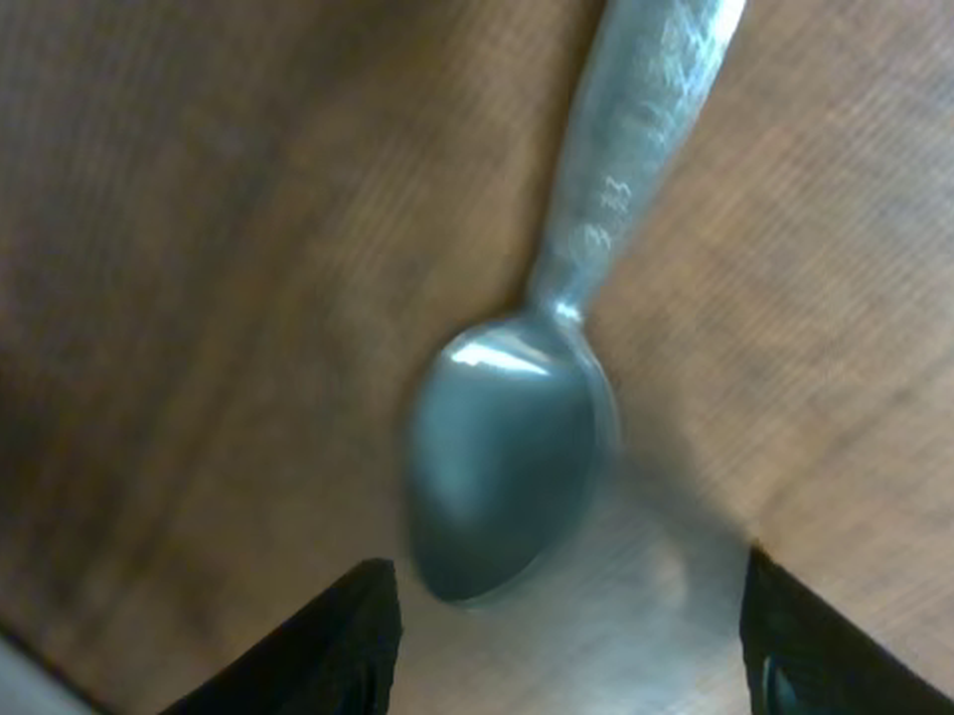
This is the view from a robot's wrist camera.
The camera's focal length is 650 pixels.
Input: If the photo were mistakenly rotated 180 degrees and then flipped top-to-bottom, which side of centre would the thin metal handle be on, left or right?
Output: Left.
Input: If I push the thin metal handle from its left side, will it move toward the centre or away from the centre of the photo?
Output: Away from the centre.
